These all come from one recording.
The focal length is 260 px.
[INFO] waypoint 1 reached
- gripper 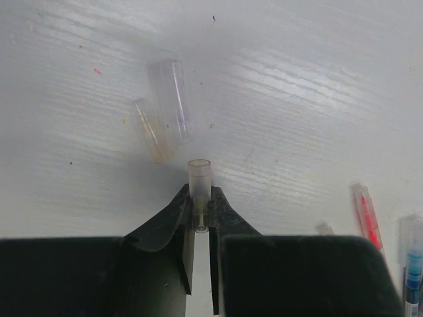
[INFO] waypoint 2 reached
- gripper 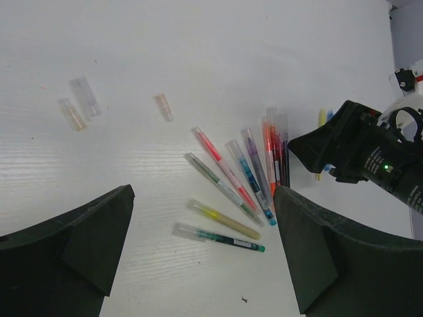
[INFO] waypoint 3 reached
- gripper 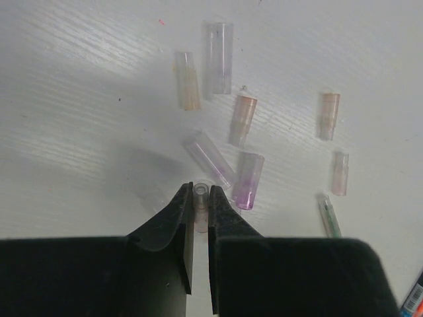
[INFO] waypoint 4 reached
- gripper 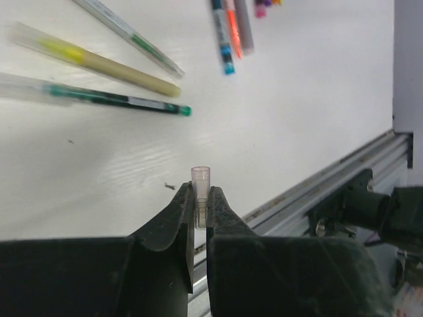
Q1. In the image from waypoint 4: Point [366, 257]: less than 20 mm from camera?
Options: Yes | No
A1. No

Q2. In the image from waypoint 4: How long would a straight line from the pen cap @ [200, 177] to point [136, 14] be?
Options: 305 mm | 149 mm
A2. 149 mm

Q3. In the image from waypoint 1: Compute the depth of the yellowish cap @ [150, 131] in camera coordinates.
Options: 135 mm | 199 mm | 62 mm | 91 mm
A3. 135 mm

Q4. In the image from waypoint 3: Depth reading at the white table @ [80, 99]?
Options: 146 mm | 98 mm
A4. 146 mm

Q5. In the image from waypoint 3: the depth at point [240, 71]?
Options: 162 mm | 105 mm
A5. 162 mm

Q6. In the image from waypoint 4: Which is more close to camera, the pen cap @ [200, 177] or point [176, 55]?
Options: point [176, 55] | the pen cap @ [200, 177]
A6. the pen cap @ [200, 177]

